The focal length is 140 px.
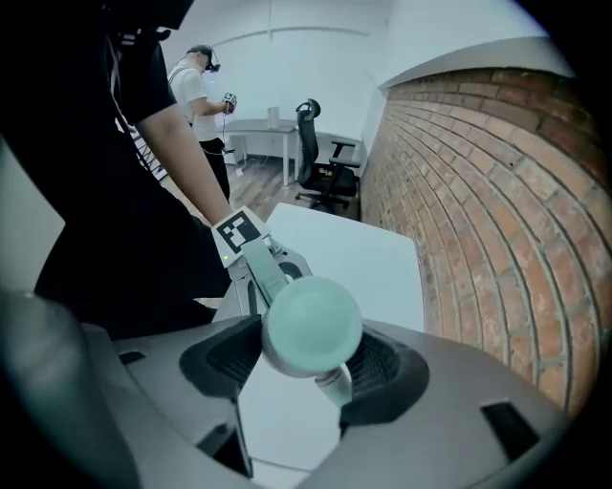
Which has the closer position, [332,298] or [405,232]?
[332,298]

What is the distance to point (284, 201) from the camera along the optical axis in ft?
5.73

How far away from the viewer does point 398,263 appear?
45.3cm

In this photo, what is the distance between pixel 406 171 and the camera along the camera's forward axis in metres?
0.66

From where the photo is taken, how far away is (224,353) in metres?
0.05

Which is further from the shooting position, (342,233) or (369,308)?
(342,233)

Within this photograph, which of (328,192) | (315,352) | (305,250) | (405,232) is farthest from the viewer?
(328,192)

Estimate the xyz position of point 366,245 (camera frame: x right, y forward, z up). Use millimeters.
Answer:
(227, 487, 8)

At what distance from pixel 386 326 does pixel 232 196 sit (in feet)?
6.99

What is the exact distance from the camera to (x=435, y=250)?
379 mm

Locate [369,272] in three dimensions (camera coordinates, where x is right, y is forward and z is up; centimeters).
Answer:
(21.2, 43.0, -7.8)

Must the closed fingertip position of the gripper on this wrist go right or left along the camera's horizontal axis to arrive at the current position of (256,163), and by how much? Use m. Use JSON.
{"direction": "left", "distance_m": 0.822}

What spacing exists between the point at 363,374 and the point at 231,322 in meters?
0.08

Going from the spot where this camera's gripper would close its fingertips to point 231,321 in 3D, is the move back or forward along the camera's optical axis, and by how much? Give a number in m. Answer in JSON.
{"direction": "back", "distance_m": 0.033}

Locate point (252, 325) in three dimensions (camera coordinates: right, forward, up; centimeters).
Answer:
(-3.0, 7.9, -4.7)

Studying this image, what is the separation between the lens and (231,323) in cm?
7.1

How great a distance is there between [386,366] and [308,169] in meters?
1.39

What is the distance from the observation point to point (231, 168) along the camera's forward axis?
87.64 inches

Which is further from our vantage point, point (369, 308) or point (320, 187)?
point (320, 187)

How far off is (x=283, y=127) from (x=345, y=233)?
1692 millimetres

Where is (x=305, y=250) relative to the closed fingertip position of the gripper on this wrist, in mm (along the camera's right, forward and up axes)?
(16, 356, 45)

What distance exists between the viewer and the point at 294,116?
1615 millimetres

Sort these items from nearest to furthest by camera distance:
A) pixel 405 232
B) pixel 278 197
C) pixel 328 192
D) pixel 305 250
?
pixel 305 250 → pixel 405 232 → pixel 328 192 → pixel 278 197

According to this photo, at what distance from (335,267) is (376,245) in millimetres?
190

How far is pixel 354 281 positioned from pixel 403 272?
0.626 ft

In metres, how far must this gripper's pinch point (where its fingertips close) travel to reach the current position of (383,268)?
0.43

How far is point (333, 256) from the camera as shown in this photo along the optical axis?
45.7 cm
